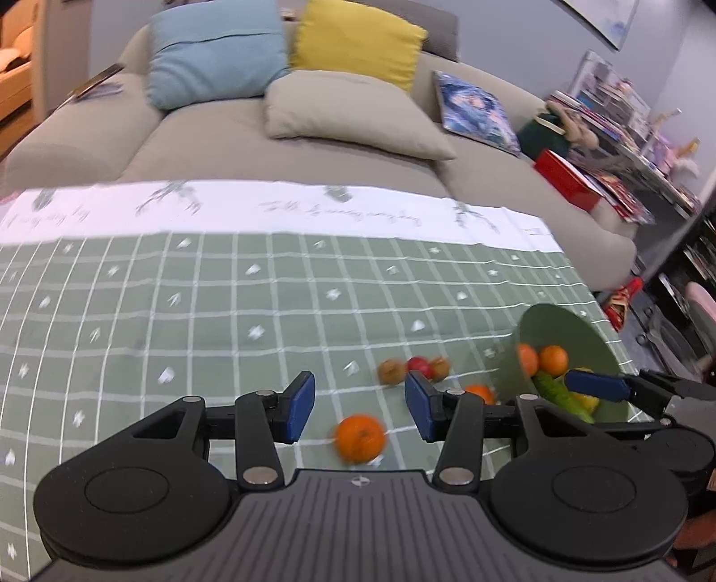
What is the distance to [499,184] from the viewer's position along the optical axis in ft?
2.693

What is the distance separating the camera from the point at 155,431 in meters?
0.074

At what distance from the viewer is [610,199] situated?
102.8 cm

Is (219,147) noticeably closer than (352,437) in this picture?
No

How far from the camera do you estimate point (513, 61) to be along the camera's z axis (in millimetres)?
1210

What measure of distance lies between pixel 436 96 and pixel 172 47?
0.950 metres

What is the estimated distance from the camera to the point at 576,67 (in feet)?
4.154

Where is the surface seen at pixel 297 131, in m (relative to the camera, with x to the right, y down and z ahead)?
(-0.132, -0.359, 0.644)

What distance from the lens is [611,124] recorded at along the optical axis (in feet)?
3.576

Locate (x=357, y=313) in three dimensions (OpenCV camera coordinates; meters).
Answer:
(-0.002, 0.018, 0.393)

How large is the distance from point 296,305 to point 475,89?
1148 millimetres

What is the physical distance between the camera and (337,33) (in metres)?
0.827

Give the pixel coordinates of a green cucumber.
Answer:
(557,396)

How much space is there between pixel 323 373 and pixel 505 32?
1715 millimetres

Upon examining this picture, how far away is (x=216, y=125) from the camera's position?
65.6 centimetres

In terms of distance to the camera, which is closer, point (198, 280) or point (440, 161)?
point (198, 280)

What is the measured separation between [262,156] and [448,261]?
408 millimetres

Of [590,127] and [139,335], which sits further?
[590,127]
